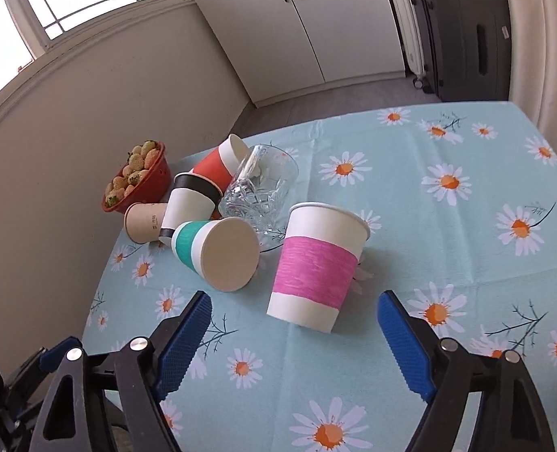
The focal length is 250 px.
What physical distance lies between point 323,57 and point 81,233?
144.2 centimetres

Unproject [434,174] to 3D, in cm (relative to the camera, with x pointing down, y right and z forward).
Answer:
(-6.1, 17.9, 24.3)

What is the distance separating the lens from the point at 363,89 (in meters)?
1.221

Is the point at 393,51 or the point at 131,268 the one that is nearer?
the point at 131,268

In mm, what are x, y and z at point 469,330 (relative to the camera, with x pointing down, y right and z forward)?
(85, 154, 144)

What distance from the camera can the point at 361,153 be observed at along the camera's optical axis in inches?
12.16

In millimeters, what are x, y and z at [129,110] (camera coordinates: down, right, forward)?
(-438, -569, 743)

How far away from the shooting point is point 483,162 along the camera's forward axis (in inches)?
8.63

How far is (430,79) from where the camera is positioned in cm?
87.9

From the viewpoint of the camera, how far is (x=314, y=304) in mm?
168

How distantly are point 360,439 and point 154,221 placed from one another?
1.179 ft

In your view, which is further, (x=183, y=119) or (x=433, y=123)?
(x=183, y=119)

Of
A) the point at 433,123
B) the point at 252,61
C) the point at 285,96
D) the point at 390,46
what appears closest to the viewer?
the point at 433,123

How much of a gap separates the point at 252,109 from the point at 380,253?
158.3cm

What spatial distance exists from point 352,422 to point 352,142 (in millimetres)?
335

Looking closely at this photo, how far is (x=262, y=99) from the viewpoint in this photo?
151.3 cm

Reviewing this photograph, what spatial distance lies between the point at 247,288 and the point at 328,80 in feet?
4.789

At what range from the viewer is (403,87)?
1100 millimetres

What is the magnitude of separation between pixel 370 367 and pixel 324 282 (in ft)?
0.276

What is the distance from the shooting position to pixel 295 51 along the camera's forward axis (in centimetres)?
118.9

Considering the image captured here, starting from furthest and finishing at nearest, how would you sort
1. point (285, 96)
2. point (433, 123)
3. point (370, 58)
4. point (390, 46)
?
point (285, 96)
point (370, 58)
point (390, 46)
point (433, 123)

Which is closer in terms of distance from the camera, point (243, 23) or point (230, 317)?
point (230, 317)

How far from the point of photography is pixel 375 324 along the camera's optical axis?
186mm
